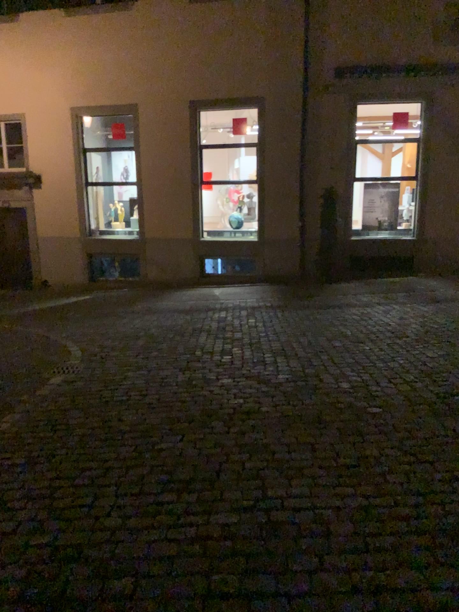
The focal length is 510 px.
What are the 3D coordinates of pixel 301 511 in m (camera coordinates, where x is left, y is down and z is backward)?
(-0.39, 1.13, -2.73)

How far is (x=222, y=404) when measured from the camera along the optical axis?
176 inches

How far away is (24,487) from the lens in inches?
124

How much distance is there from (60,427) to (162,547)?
1.94m

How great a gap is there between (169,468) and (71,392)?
203 cm

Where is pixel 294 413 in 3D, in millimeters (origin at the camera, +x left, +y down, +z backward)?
(-531, 926, -4148)

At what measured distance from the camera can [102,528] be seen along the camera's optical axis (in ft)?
8.77

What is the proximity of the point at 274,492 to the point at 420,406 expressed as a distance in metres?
1.75

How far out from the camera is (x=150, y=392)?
4.90m

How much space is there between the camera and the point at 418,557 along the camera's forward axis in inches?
90.9

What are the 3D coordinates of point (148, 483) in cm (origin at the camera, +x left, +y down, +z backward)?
(49, 113, -314)

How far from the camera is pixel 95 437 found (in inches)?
153

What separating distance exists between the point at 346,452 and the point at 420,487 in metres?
0.60

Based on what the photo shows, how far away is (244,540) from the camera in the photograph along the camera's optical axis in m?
2.50

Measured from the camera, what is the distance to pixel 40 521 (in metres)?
2.78

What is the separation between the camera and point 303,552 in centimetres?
239
